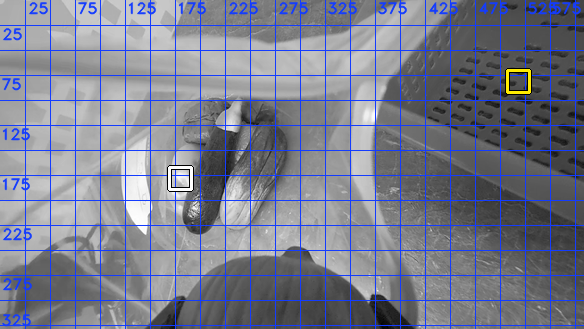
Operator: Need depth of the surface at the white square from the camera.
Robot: Looks like 287 millimeters.
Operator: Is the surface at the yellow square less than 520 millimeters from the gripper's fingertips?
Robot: yes
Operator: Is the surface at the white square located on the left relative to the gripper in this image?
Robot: yes
